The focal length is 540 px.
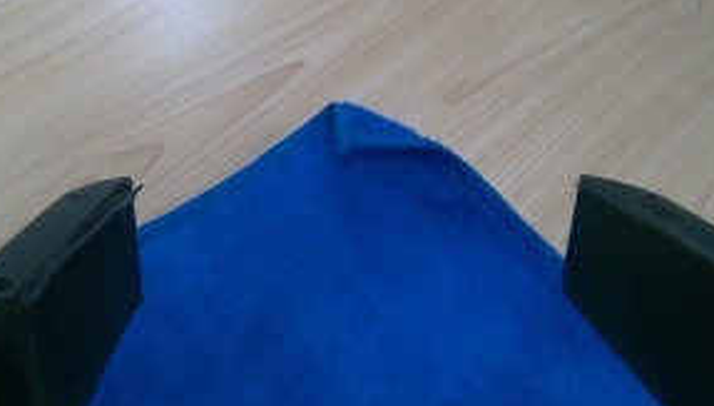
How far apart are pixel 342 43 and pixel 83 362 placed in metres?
0.191

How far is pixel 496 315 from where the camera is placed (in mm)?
181

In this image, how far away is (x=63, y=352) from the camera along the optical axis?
6.8cm

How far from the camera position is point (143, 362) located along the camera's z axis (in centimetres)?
14.6

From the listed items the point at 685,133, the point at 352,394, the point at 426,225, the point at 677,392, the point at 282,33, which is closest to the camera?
the point at 677,392

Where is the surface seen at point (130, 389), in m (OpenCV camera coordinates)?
(-0.061, 0.051, 0.142)

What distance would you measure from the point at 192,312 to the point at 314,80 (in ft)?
0.362

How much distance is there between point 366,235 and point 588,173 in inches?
4.03

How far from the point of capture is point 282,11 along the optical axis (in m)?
0.240

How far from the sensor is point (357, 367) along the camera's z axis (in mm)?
161

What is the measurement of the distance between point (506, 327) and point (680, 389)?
9.9cm

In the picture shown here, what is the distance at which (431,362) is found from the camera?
16.8 cm

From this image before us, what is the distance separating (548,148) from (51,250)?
203 mm

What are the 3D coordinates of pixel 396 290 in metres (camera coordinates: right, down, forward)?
(0.012, 0.028, 0.177)

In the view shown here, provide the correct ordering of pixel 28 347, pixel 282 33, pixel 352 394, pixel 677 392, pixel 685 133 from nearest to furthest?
pixel 28 347 < pixel 677 392 < pixel 352 394 < pixel 282 33 < pixel 685 133

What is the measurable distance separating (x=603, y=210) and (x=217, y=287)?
0.110 meters

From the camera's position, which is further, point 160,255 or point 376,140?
point 376,140

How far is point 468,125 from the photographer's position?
8.95 inches

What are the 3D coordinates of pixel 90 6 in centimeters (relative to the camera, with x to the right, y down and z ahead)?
(-11.5, -8.5, 21.6)

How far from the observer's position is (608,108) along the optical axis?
25.2 centimetres

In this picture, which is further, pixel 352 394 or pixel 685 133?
pixel 685 133

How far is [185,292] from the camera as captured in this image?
0.520ft
